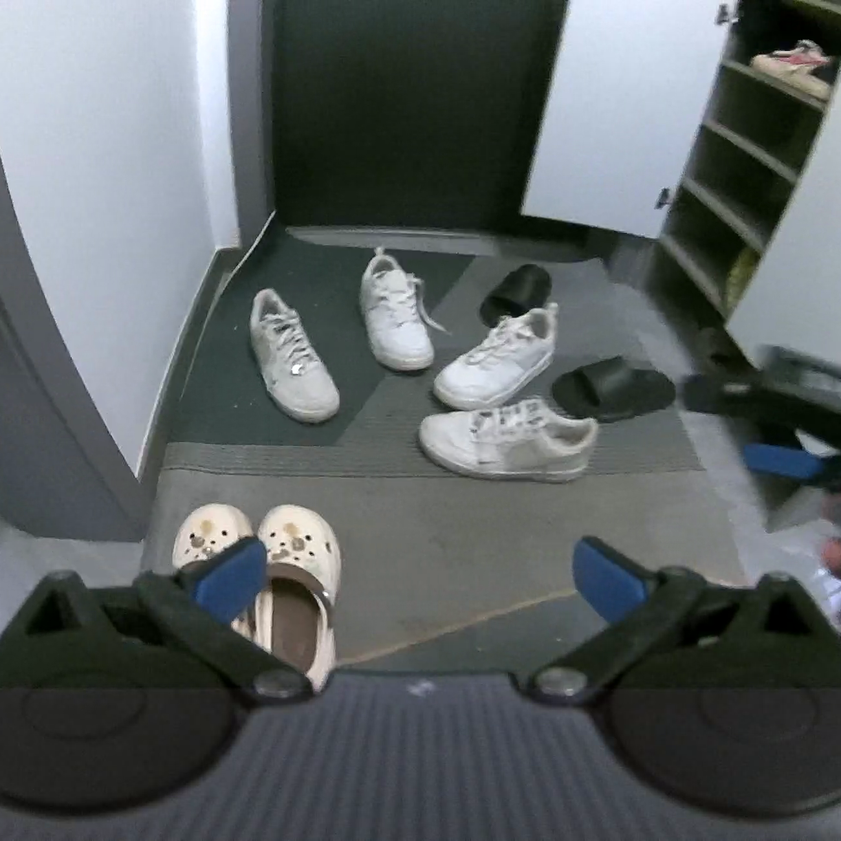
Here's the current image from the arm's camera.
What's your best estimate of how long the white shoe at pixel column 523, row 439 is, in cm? 27.5
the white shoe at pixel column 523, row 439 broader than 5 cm yep
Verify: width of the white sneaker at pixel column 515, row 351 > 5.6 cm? yep
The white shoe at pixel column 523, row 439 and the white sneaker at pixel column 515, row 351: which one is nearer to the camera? white shoe
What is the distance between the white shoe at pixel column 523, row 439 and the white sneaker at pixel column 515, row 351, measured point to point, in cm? 19.9
